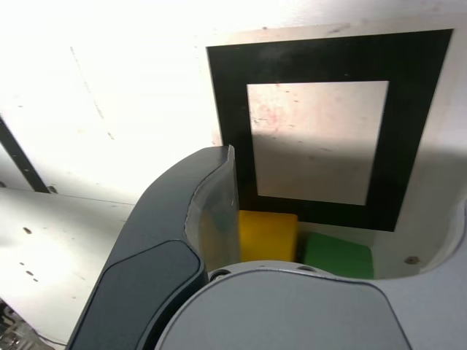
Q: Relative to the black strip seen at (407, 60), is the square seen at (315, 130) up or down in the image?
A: down
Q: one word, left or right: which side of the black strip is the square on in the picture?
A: left
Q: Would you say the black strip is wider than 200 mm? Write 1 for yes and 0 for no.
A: 0
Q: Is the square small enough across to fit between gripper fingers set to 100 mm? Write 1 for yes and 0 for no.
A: 1
